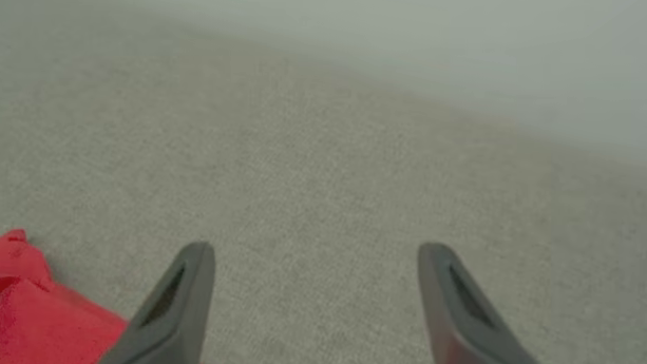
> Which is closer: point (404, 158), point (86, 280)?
point (86, 280)
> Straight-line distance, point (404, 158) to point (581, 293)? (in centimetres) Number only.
14.5
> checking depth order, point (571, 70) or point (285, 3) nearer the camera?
point (571, 70)
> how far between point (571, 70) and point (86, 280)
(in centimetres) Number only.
50.2
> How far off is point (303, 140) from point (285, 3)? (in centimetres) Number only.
33.1
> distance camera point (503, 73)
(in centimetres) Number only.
57.9
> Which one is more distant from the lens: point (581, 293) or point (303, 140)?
point (303, 140)
